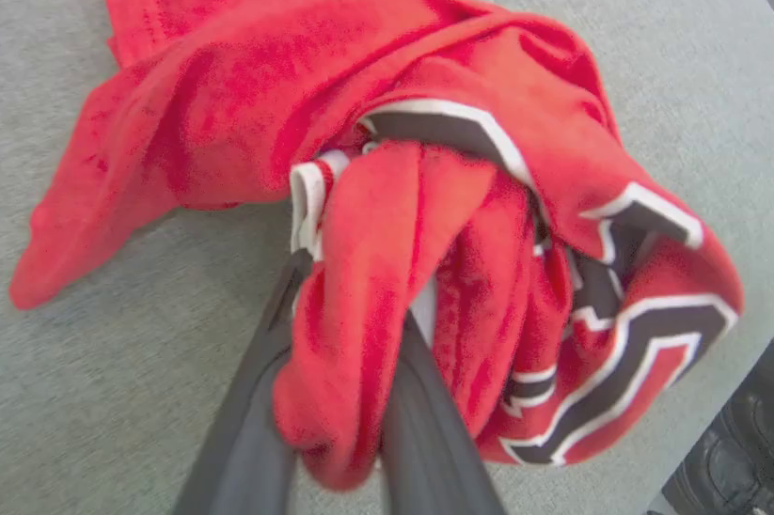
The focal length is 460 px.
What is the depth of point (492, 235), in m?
0.100
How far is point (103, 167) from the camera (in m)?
0.156
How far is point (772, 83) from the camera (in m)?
0.362
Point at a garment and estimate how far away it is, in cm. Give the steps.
Location: (284, 96)
Edges: (68, 147), (735, 320)
Apparent size = sqrt((735 - 68)**2 + (320 - 147)**2) = 689 px
Actual size ~ 19.9 cm
Distance from the camera = focal length * actual size / apparent size = 460 * 19.9 / 689 = 13.3 cm
